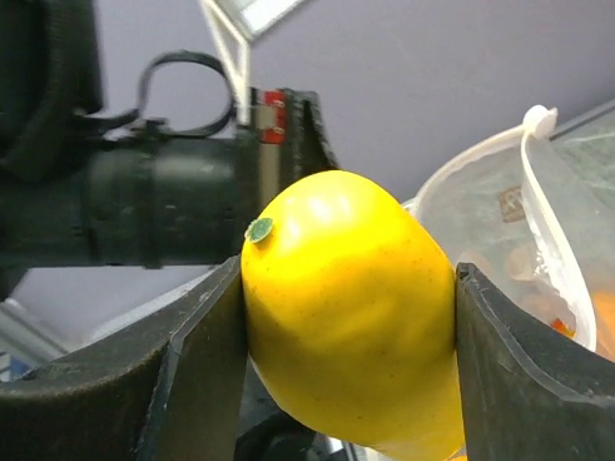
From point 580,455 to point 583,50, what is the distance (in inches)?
25.37

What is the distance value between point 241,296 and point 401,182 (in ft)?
1.77

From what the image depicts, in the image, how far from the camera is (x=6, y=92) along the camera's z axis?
199mm

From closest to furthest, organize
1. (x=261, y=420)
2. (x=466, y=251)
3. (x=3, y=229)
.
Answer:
(x=3, y=229), (x=466, y=251), (x=261, y=420)

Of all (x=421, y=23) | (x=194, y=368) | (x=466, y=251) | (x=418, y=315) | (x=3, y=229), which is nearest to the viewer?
(x=194, y=368)

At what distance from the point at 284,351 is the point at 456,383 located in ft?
0.15

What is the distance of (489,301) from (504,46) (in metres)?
0.53

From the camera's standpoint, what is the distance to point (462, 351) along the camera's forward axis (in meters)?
0.12

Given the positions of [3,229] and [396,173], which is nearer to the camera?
[3,229]

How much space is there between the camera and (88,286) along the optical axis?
648mm

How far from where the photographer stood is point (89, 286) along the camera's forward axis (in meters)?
0.65

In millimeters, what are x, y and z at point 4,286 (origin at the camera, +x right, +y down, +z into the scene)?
(-123, 23, 241)

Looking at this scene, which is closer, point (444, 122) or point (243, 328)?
point (243, 328)

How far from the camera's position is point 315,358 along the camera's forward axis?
127 millimetres

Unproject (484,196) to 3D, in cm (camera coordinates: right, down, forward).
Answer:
(9.9, -1.9, 29.5)

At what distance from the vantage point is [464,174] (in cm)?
28.5

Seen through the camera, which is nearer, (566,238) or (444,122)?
(566,238)

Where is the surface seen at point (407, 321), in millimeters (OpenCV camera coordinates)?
(24, 21, 126)

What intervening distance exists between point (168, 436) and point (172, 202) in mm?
145

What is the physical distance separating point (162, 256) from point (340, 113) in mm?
377

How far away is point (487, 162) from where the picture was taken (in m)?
0.28

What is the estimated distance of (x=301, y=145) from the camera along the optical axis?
22.4 centimetres

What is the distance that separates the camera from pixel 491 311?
0.334 feet
